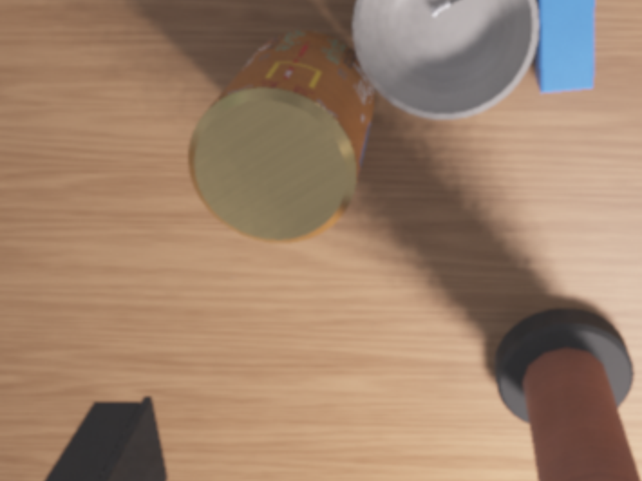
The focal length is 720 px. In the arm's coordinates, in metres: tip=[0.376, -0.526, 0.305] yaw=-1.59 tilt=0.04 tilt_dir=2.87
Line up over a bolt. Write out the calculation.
Bolt: pixel (447, 4)
Going straight down, the gripper lands at: (431, 17)
Gap right in the picture ≈ 0.009 m
Gap up in the picture ≈ 0.007 m
Picture right, in the arm's axes = (cos(yaw), sin(yaw)) = (cos(-1.59), sin(-1.59)) = (-0.019, -1.000)
Picture up, in the arm's axes = (-sin(yaw), cos(yaw)) = (1.000, -0.019)
Move = gap right · picture right + gap up · picture up = 0.009 · (-0.019, -1.000) + 0.007 · (1.000, -0.019) = (0.007, -0.009) m
Target = tip + move = (0.376, -0.526) + (0.007, -0.009) = (0.383, -0.535) m
Distance to move = √(0.007² + (-0.009)²) = 0.011 m
Lined up to begin with (within 0.02 m)? 0.011 < 0.02, so yes
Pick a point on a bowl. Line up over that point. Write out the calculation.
Bowl: pixel (453, 42)
Going straight down, the gripper lands at: (431, 17)
Gap right in the picture ≈ 0.012 m
Gap up in the picture ≈ -0.013 m
Picture right, in the arm's axes = (cos(yaw), sin(yaw)) = (cos(-1.59), sin(-1.59)) = (-0.019, -1.000)
Picture up, in the arm's axes = (-sin(yaw), cos(yaw)) = (1.000, -0.019)
Move = gap right · picture right + gap up · picture up = 0.012 · (-0.019, -1.000) + (-0.013) · (1.000, -0.019) = (-0.013, -0.012) m
Target = tip + move = (0.376, -0.526) + (-0.013, -0.012) = (0.363, -0.538) m
Distance to move = √((-0.013)² + (-0.012)²) = 0.018 m
Lined up to begin with (within 0.02 m)? 0.018 < 0.02, so yes
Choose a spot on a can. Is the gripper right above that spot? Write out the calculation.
Can: pixel (284, 140)
Going straight down, the gripper lands at: (431, 17)
Gap right in the picture ≈ -0.060 m
Gap up in the picture ≈ -0.028 m
Picture right, in the arm's axes = (cos(yaw), sin(yaw)) = (cos(-1.59), sin(-1.59)) = (-0.019, -1.000)
Picture up, in the arm's axes = (-sin(yaw), cos(yaw)) = (1.000, -0.019)
Move = gap right · picture right + gap up · picture up = -0.060 · (-0.019, -1.000) + (-0.028) · (1.000, -0.019) = (-0.027, 0.061) m
Target = tip + move = (0.376, -0.526) + (-0.027, 0.061) = (0.349, -0.465) m
Distance to move = √((-0.027)² + 0.061²) = 0.067 m
Lined up (within 0.02 m)? 0.067 ≥ 0.02, so no
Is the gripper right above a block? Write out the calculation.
Block: pixel (565, 31)
Going straight down, the gripper lands at: (431, 17)
Gap right in the picture ≈ 0.068 m
Gap up in the picture ≈ -0.003 m
Picture right, in the arm's axes = (cos(yaw), sin(yaw)) = (cos(-1.59), sin(-1.59)) = (-0.019, -1.000)
Picture up, in the arm's axes = (-sin(yaw), cos(yaw)) = (1.000, -0.019)
Move = gap right · picture right + gap up · picture up = 0.068 · (-0.019, -1.000) + (-0.003) · (1.000, -0.019) = (-0.004, -0.068) m
Target = tip + move = (0.376, -0.526) + (-0.004, -0.068) = (0.372, -0.594) m
Distance to move = √((-0.004)² + (-0.068)²) = 0.068 m
Lined up (within 0.02 m)? 0.068 ≥ 0.02, so no
